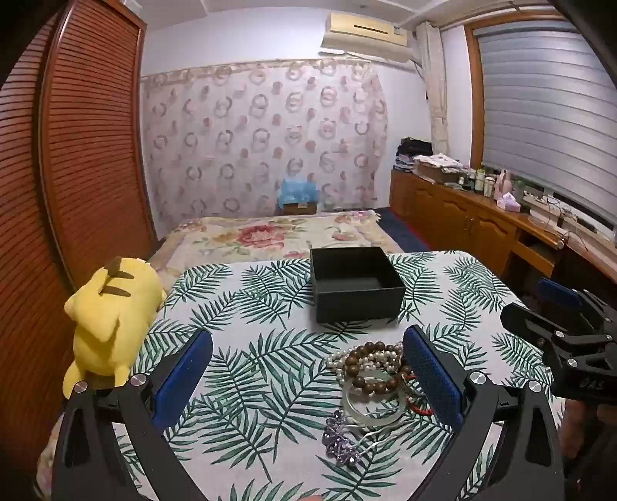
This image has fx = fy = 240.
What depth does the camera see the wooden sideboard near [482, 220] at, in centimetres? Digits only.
121
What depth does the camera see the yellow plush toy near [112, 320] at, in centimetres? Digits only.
40
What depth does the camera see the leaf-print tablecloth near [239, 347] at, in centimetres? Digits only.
29
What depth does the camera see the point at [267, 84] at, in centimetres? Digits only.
164
